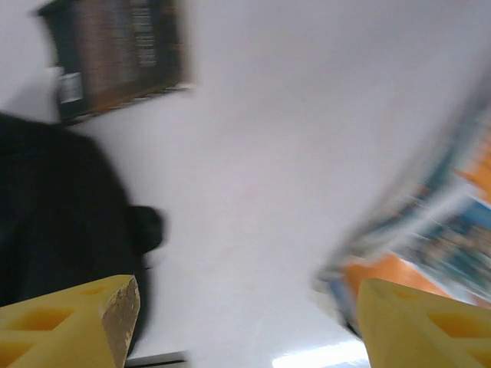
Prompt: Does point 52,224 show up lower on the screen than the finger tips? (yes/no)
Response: No

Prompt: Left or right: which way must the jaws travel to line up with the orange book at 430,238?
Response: right

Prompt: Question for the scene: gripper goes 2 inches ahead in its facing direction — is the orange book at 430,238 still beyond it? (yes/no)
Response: Yes

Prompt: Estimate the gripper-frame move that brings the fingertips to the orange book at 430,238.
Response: 4.2 inches right, 1.4 inches down, 3.0 inches forward

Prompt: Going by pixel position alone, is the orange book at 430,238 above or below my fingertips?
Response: Above

